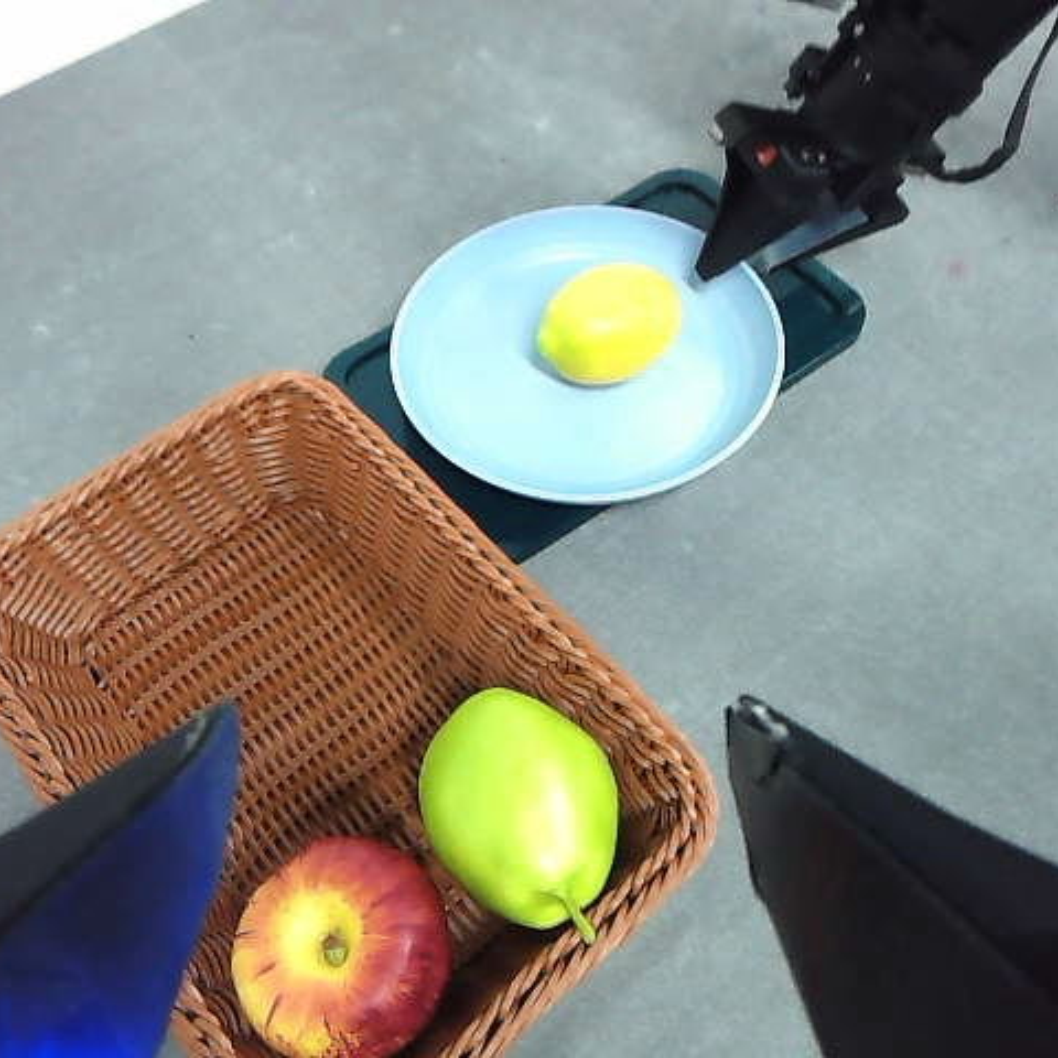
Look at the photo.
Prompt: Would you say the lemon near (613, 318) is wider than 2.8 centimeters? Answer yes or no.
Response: Yes

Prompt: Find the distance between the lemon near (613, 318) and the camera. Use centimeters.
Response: 49.2 centimeters

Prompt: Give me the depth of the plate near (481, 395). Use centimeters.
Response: 53.5 centimeters

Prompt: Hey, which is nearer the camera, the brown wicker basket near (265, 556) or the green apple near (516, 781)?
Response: The green apple

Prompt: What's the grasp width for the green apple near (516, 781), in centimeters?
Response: 7.3 centimeters

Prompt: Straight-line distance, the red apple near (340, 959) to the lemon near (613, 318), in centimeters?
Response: 31.5 centimeters

